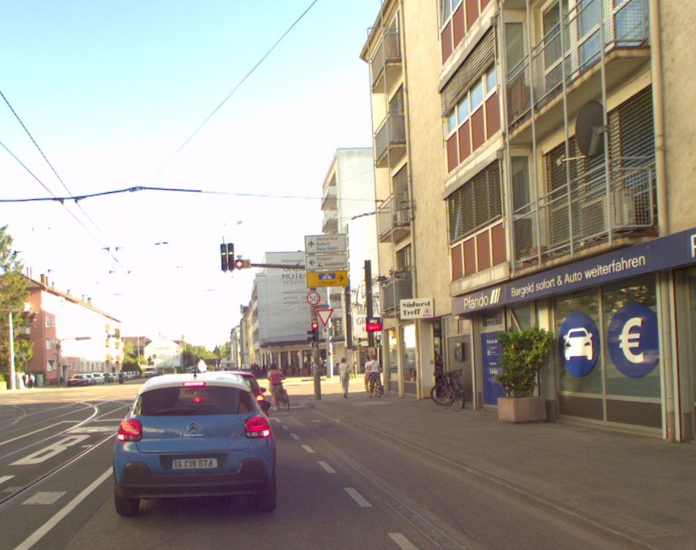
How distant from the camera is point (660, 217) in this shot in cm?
943

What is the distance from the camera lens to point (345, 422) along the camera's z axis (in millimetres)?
14717

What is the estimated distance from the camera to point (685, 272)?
9.21 meters

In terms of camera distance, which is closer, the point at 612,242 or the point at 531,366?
the point at 612,242

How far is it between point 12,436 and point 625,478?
40.2 ft

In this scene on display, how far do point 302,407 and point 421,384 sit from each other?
434 centimetres

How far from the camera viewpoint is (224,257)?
75.3ft

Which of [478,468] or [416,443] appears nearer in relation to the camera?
[478,468]

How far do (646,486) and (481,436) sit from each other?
12.9 ft

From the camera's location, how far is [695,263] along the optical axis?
28.8 feet

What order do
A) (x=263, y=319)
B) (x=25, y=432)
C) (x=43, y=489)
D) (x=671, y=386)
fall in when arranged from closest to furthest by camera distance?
(x=43, y=489) → (x=671, y=386) → (x=25, y=432) → (x=263, y=319)

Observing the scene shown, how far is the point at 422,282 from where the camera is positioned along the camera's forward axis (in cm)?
1933

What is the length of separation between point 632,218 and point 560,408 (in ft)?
13.3

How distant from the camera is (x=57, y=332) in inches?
2744

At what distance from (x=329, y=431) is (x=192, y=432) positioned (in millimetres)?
7803

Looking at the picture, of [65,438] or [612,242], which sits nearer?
[612,242]

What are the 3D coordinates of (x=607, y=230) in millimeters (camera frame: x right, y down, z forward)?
(3808, -576, 9720)

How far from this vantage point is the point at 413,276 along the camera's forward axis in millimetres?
19854

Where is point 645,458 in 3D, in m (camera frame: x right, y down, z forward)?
(3.66, 2.33, 7.69)

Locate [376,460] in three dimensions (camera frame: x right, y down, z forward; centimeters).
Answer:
(41, 291, 893)

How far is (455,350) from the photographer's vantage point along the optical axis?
1676 cm

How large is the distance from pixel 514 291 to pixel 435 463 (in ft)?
16.9

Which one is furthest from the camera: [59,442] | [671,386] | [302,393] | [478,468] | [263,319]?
[263,319]
